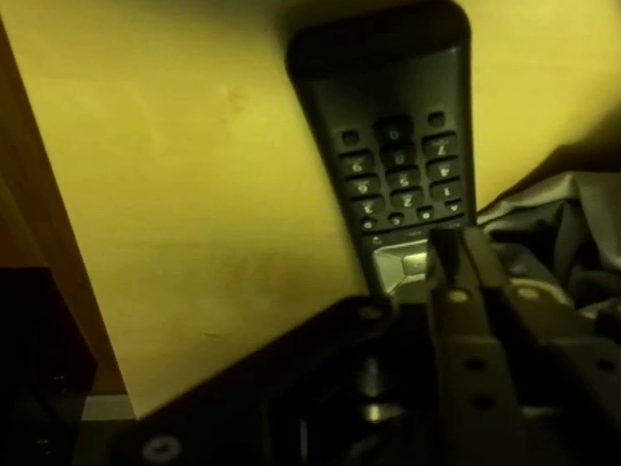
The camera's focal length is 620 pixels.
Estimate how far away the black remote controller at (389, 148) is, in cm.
18.9
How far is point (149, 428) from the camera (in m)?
0.09
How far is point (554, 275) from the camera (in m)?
0.24
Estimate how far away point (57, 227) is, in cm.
184.3
